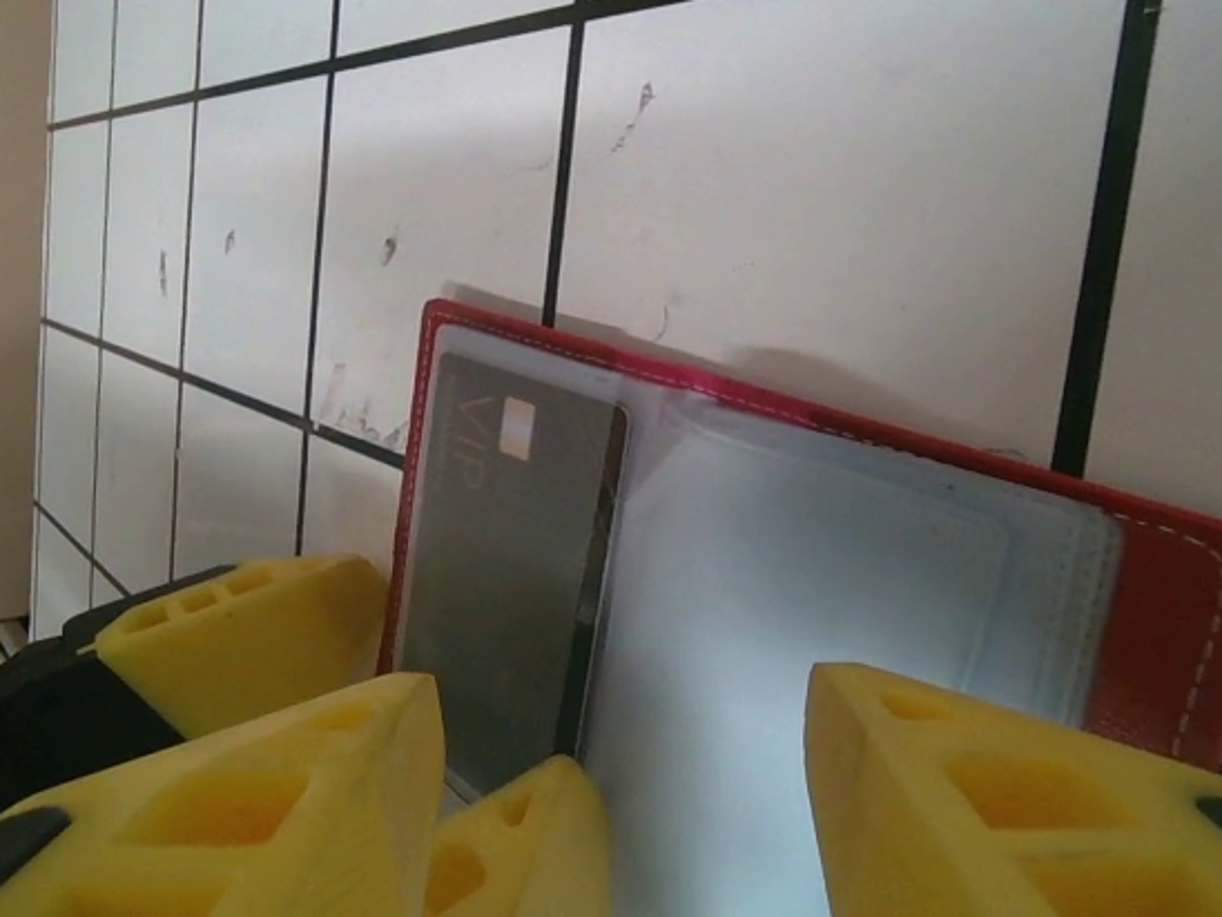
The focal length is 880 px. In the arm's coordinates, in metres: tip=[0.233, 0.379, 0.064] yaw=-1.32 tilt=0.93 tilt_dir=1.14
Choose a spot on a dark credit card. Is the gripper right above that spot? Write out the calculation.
Dark credit card: pixel (520, 471)
Spot straight below the gripper: (853, 644)
Error right in the image ≈ -0.069 m
Error up in the image ≈ 0.025 m
Image right, in the arm's axes = (cos(yaw), sin(yaw)) = (cos(-1.32), sin(-1.32)) = (0.248, -0.969)
Image up, in the arm's axes = (-sin(yaw), cos(yaw)) = (0.969, 0.248)
Move = error right × image right + error up × image up = -0.069 × (0.248, -0.969) + 0.025 × (0.969, 0.248) = (0.007, 0.073) m
Goal = tip + move = (0.233, 0.379) + (0.007, 0.073) = (0.240, 0.452) m
Distance to move = √(0.007² + 0.073²) = 0.073 m
Lined up (within 0.02 m)? 0.073 ≥ 0.02, so no
